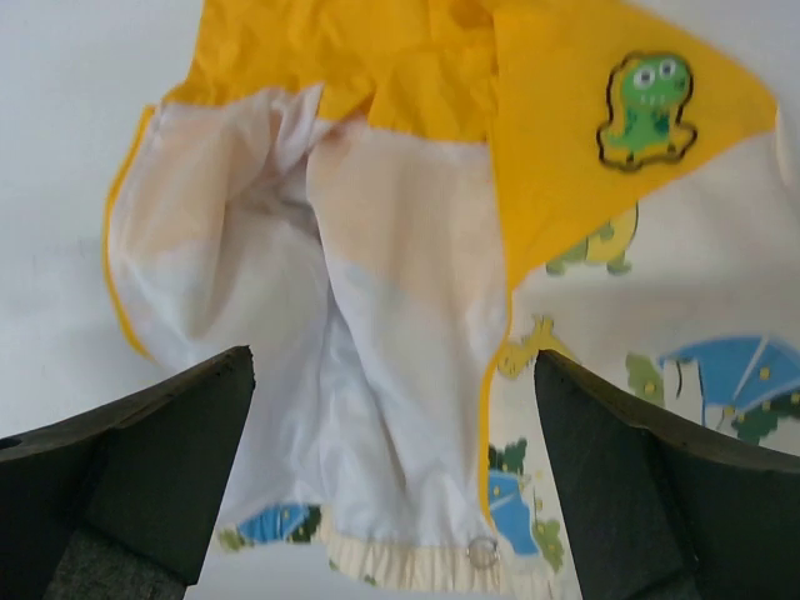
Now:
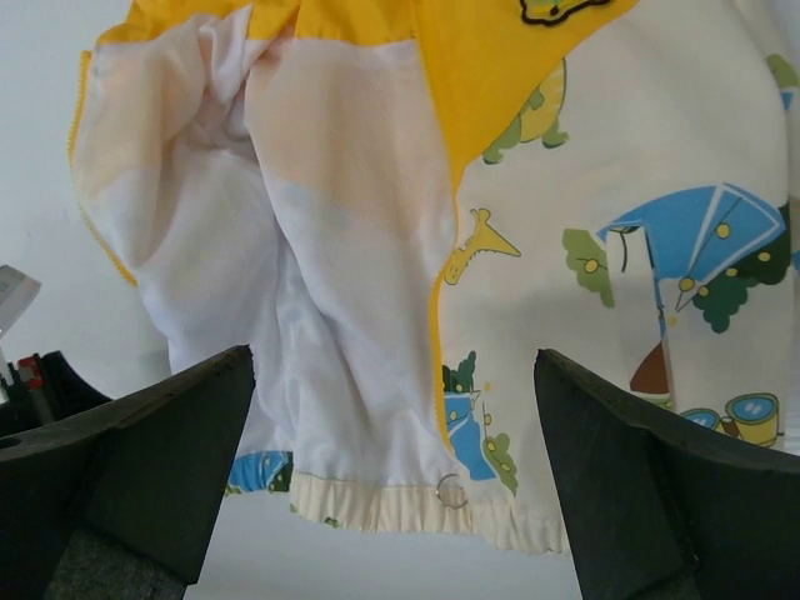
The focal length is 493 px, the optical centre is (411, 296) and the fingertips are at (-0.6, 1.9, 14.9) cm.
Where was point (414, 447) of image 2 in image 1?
[446, 508]
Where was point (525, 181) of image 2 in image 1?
[586, 301]
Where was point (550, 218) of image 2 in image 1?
[612, 338]
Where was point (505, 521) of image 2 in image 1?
[543, 592]
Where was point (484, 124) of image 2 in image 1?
[549, 238]
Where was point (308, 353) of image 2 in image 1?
[355, 425]
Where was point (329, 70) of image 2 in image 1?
[398, 161]
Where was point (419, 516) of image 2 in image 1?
[451, 576]
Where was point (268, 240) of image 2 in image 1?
[318, 311]
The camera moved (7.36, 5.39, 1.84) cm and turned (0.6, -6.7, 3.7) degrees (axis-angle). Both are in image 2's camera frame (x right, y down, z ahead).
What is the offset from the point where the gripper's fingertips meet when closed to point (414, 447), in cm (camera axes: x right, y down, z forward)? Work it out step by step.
Same point in image 1: (446, 508)
Lens distortion: small
Corrected for the turn = (446, 508) rotated by (-0.6, 6.7, -3.7) degrees = (519, 513)
Parallax in x = 519 - 414 = 105 px
Pixels from centre = 519 - 411 = 108 px
Depth = (focal length · move right - pixels from centre · move ahead) / parallax = (493 · 7.36 - 108 · 1.84) / 105 = (3628.48 - 198.72) / 105 = 3429.76 / 105 = 32.7 cm
Right of the camera = (x - centre x) · depth / focal length = (414 - 411) · 32.7 / 493 = 0.2 cm
Down from the camera = (y - centre y) · depth / focal length = (447 - 296) · 32.7 / 493 = 10.0 cm
Offset = (right, down, depth) - fingertips = (0.2, 10.0, 32.7) - (-0.6, 1.9, 14.9) = (0.8, 8.1, 17.8) cm
Between the fingers? no
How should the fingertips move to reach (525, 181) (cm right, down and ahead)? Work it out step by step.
Same point in image 1: (586, 301)
Lens distortion: small
Corrected for the turn = (586, 301) rotated by (-0.6, 6.7, -3.7) degrees = (654, 293)
Parallax in x = 654 - 525 = 129 px
Pixels from centre = 654 - 411 = 243 px
Depth = (focal length · move right - pixels from centre · move ahead) / parallax = (493 · 7.36 - 243 · 1.84) / 129 = (3628.48 - 447.12) / 129 = 3181.36 / 129 = 24.7 cm
Right of the camera = (x - centre x) · depth / focal length = (525 - 411) · 24.7 / 493 = 5.7 cm
Down from the camera = (y - centre y) · depth / focal length = (181 - 296) · 24.7 / 493 = -5.8 cm
Offset = (right, down, depth) - fingertips = (5.7, -5.8, 24.7) - (-0.6, 1.9, 14.9) = (6.3, -7.7, 9.8) cm
Between the fingers? no
